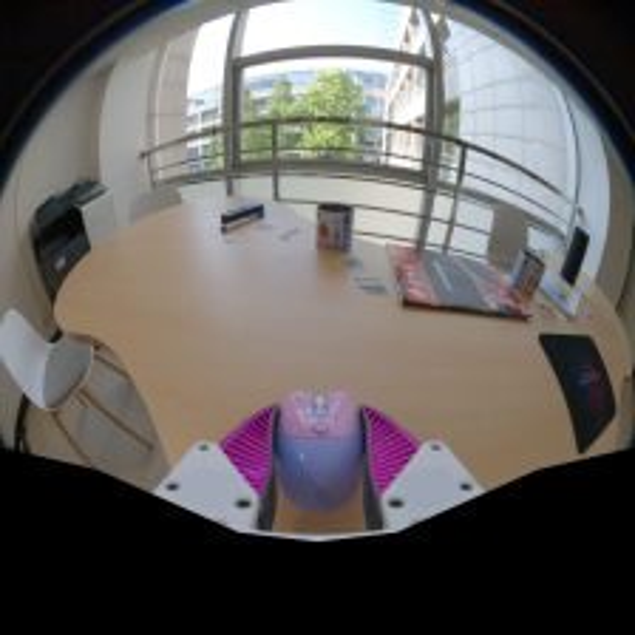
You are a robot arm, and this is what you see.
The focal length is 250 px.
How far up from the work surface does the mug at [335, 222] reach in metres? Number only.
0.083
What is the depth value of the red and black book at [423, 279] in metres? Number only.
0.401
